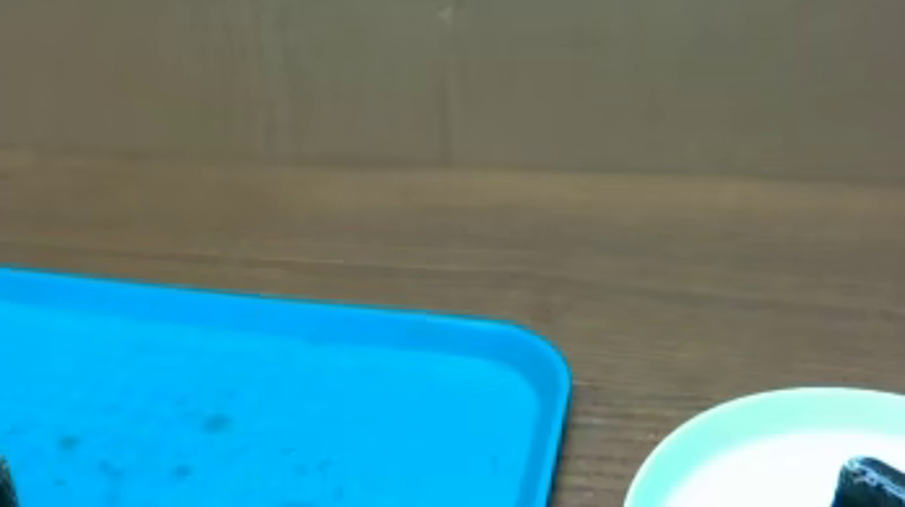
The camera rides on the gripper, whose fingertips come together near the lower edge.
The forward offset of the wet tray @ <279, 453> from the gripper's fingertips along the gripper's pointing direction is 21.3 cm.
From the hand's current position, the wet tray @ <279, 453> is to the left.
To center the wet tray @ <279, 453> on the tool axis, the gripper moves 6.2 cm to the left and 18.3 cm down.
